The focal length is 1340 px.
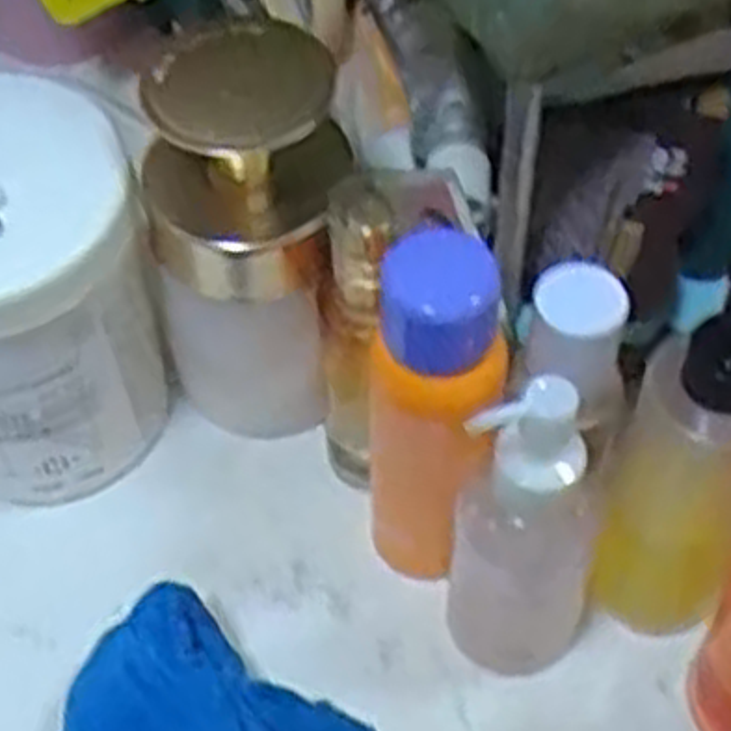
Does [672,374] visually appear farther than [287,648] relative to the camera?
No

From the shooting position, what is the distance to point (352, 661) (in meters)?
0.501

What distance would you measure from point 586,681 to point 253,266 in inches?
7.74

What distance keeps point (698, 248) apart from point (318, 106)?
13.2 cm

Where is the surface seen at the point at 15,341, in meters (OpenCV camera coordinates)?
(-0.120, -0.008, 0.451)

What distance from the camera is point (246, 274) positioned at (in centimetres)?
48.1

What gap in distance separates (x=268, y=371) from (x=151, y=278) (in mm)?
59

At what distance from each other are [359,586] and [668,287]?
0.171m

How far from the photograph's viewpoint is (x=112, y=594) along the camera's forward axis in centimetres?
52.8

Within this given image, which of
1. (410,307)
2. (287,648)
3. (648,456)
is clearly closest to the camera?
(410,307)

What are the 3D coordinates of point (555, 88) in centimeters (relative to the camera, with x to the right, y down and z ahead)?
(6.9, -10.1, 49.7)

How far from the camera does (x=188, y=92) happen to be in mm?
453

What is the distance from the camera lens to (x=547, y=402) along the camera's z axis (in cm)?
39.2

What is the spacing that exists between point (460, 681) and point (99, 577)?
0.491 feet

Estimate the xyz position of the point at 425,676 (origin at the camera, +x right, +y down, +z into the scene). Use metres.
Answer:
(0.022, 0.115, 0.494)

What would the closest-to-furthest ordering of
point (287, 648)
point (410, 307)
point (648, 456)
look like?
1. point (410, 307)
2. point (648, 456)
3. point (287, 648)

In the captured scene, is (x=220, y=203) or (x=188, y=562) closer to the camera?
(x=220, y=203)

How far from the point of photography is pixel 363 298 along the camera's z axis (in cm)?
46.1

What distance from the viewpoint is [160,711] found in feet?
1.449

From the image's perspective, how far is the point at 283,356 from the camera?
20.10 inches

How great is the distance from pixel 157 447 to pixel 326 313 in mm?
115

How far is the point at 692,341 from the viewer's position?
0.407 m

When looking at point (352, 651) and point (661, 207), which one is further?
point (352, 651)
